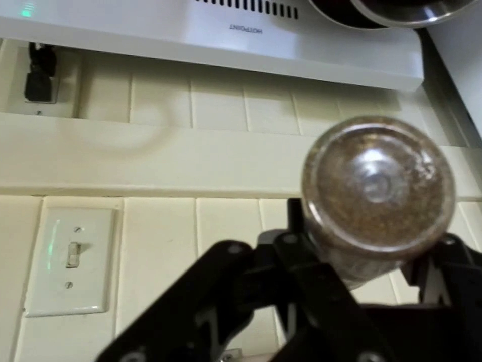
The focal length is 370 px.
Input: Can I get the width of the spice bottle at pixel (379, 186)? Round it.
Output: about 5 centimetres
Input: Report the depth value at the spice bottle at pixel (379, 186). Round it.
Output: about 12 centimetres
